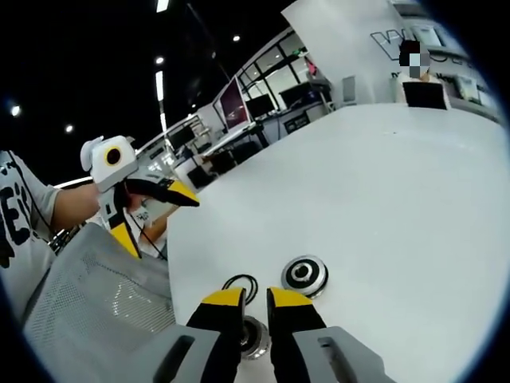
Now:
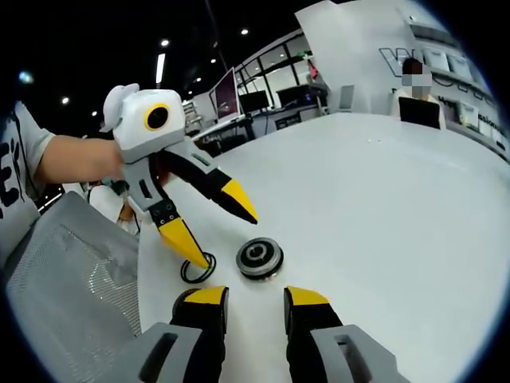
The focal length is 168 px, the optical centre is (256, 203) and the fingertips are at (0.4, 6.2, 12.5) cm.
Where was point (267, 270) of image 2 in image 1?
[313, 290]
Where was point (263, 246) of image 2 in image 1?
[308, 265]
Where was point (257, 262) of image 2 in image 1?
[304, 283]
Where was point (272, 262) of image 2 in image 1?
[319, 281]
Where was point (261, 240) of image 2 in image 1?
[305, 258]
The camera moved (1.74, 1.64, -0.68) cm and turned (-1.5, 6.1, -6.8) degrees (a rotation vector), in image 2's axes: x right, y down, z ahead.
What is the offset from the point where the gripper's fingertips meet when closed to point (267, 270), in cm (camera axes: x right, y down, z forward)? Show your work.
In image 1: (313, 290)
Lens distortion: too large to triangulate
Depth ≈ 13.3 cm
Right of the camera ≈ 0.9 cm
Down from the camera ≈ 5.6 cm
Offset = (right, down, depth) - fingertips = (0.9, 5.6, 13.3) - (0.4, 6.2, 12.5) = (0.5, -0.6, 0.8) cm
Between the fingers? maybe
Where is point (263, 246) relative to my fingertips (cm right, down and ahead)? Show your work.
In image 1: (308, 265)
Lens distortion: too large to triangulate
Depth ≈ 15.2 cm
Right of the camera = (x - centre x) * depth / focal length = (263 - 256) * 15.2 / 168 = 0.6 cm
Down from the camera = (y - centre y) * depth / focal length = (246 - 203) * 15.2 / 168 = 3.9 cm
Offset = (right, down, depth) - fingertips = (0.6, 3.9, 15.2) - (0.4, 6.2, 12.5) = (0.2, -2.3, 2.7) cm
Between the fingers? no
